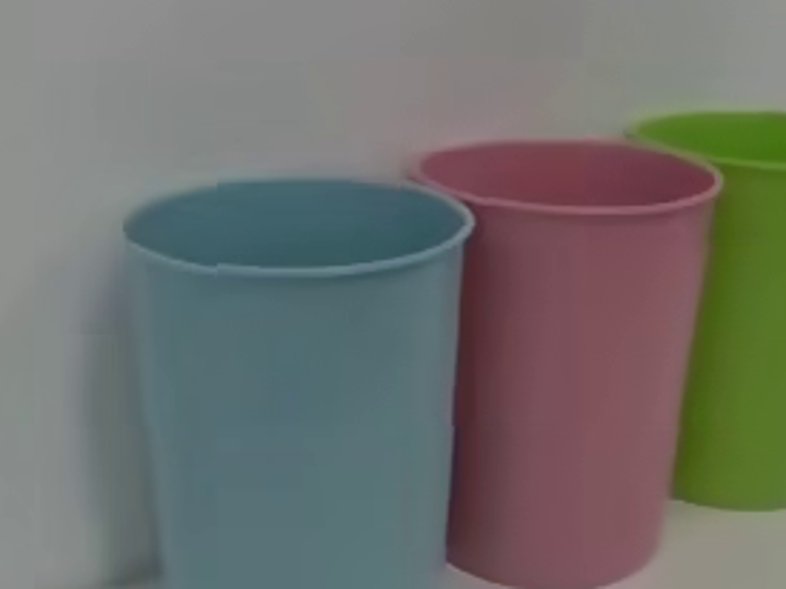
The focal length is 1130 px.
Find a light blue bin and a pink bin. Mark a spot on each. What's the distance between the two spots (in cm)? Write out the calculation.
Light blue bin: pixel (298, 384), depth ≈ 48.4 cm
Pink bin: pixel (581, 295), depth ≈ 56.0 cm
Offset in the image plane ≈ 14.5 cm
Depth offset = 56.0 - 48.4 = 7.6 cm
Distance = √(offset in the image plane² + depth offset²) = √(14.5² + 7.6²) = 16.4 cm
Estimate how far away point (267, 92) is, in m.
0.591
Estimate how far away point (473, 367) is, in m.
0.595
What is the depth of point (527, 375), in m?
0.584
